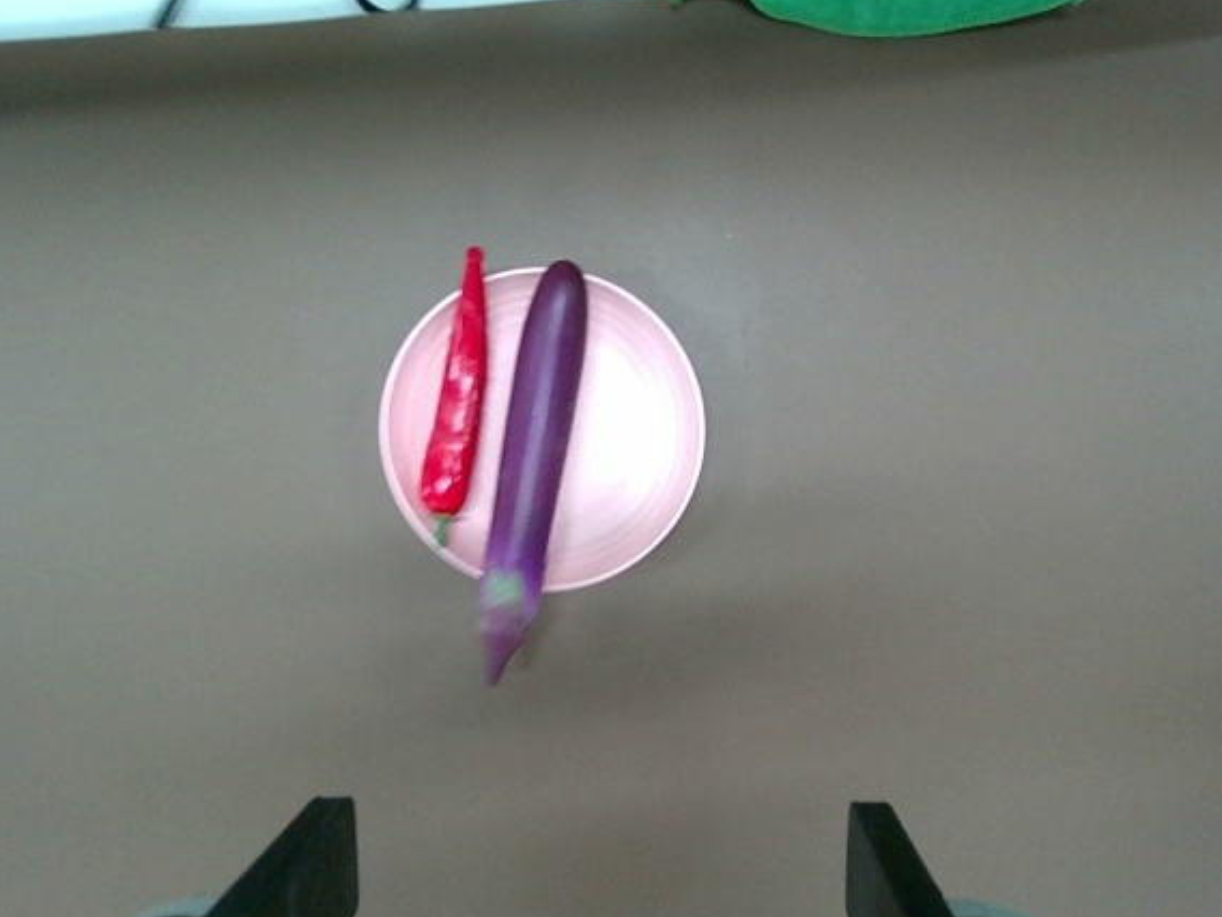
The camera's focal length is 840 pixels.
(1) Tell me if the purple eggplant would slide into a 46 millimetres opening without touching the sides.
Solution: Yes.
(2) Say the depth of the pink plate. Answer in millimeters.
Solution: 532
(3) wondering how long the purple eggplant is
Answer in millimeters.
Solution: 271
